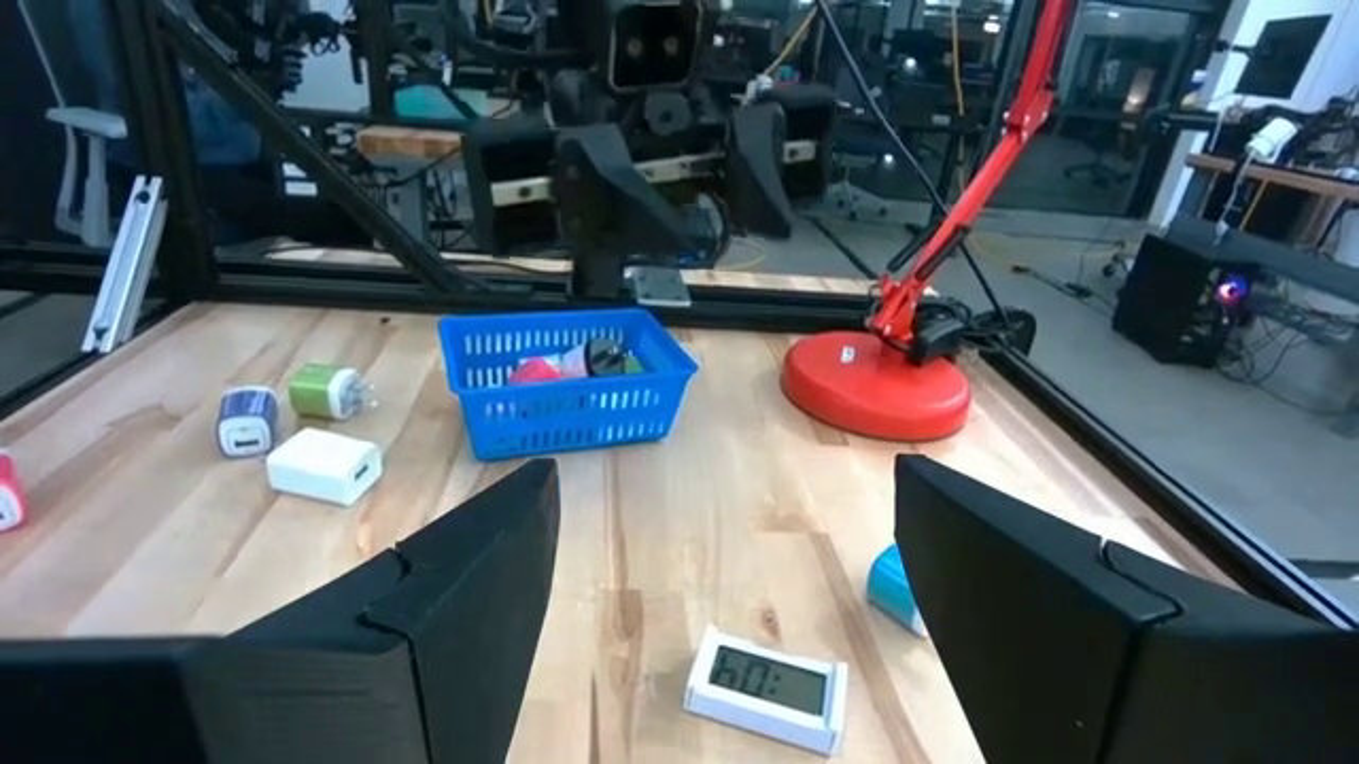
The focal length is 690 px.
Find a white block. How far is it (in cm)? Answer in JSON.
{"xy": [323, 465], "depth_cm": 37.5}
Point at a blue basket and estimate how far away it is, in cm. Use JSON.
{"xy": [568, 414], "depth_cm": 42.4}
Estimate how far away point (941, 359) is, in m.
0.574
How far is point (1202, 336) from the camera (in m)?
2.867
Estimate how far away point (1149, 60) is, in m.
4.306
